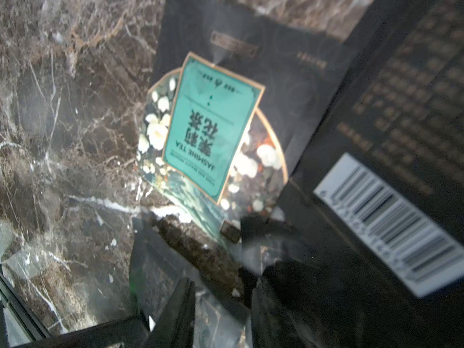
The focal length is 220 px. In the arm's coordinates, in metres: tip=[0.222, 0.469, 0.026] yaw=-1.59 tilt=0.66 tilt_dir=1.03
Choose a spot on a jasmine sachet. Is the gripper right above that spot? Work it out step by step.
Jasmine sachet: at (212, 127)
Going straight down, the gripper lands at: (233, 272)
Gap right in the picture ≈ -0.006 m
Gap up in the picture ≈ 0.062 m
Picture right, in the arm's axes = (cos(yaw), sin(yaw)) = (cos(-1.59), sin(-1.59)) = (-0.019, -1.000)
Picture up, in the arm's axes = (-sin(yaw), cos(yaw)) = (1.000, -0.019)
Move = gap right × picture right + gap up × picture up = -0.006 × (-0.019, -1.000) + 0.062 × (1.000, -0.019) = (0.062, 0.005) m
Goal = tip + move = (0.222, 0.469) + (0.062, 0.005) = (0.284, 0.474) m
Length of the move = √(0.062² + 0.005²) = 0.062 m
Lined up (within 0.02 m)? 0.062 ≥ 0.02, so no
